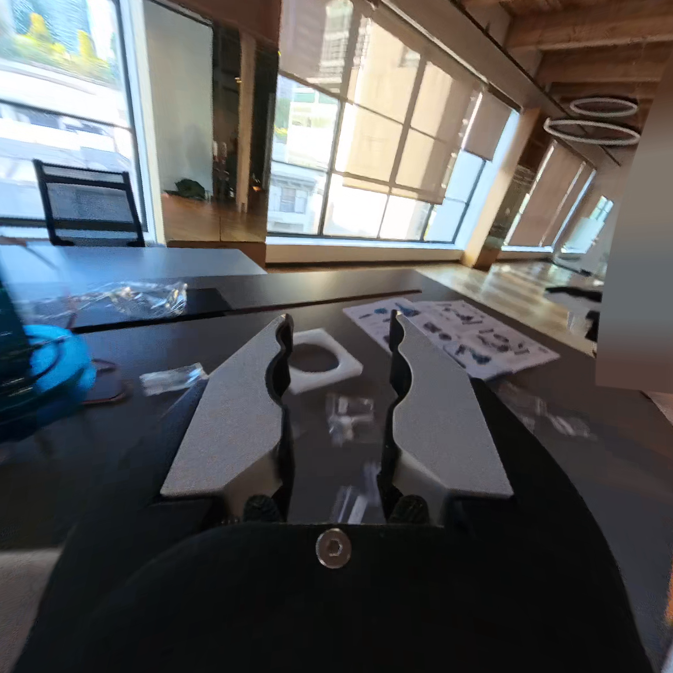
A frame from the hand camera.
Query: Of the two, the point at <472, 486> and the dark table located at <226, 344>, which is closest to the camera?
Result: point at <472, 486>
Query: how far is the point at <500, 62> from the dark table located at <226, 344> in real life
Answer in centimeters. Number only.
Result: 584.6
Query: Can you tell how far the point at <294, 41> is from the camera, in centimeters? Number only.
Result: 297.6
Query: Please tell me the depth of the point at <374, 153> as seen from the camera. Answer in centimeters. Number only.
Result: 421.4
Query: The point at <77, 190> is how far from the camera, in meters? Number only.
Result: 1.822
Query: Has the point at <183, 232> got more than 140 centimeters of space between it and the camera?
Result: yes
